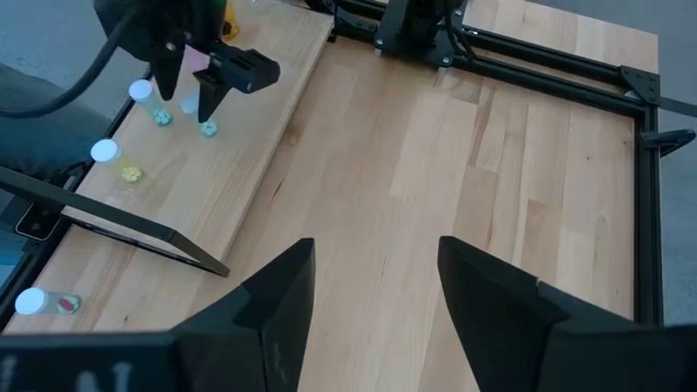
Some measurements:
If the round white cap near [33, 299]'s image x-coordinate (increasing rightward) were mistakenly reported using the bottle near [142, 90]'s, would the value be too large or too small?
Answer: too large
Suppose I flip the picture like a mirror. Where does the round white cap near [33, 299] land relative to the bottle near [142, 90]: right or left?
Answer: right
If you slide a sheet of paper down over the printed photo from its top edge, which of the bottle near [142, 90] or the round white cap near [33, 299] gets hidden first?
Answer: the bottle
